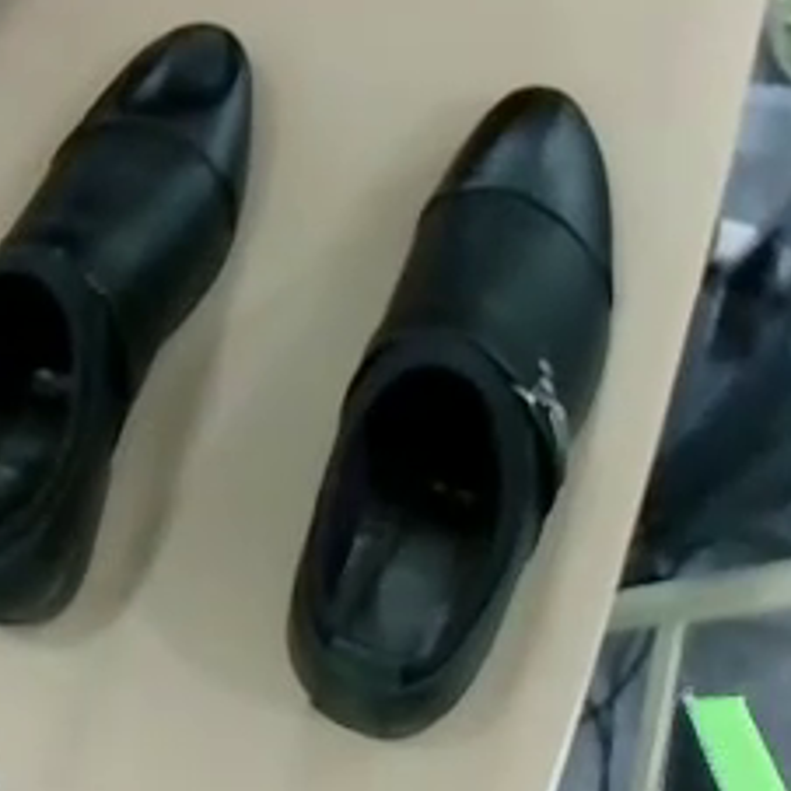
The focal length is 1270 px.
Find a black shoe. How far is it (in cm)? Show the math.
Location: (474, 383)
Opposite edges: (357, 371), (565, 454)
Apparent size = √((565 - 357)² + (454 - 371)²) = 224 px
Actual size ≈ 8.0 cm
Distance from the camera = focal length · actual size / apparent size = 1270 · 8.0 / 224 = 45.4 cm
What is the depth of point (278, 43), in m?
0.580
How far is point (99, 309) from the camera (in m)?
0.464
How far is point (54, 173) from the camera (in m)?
0.512
